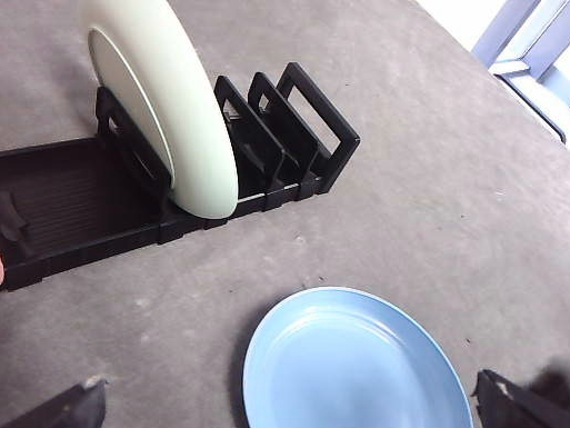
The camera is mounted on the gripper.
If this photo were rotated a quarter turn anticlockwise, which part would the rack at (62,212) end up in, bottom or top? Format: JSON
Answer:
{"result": "bottom"}
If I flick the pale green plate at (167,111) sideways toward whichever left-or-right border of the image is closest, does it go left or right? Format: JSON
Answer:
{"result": "left"}
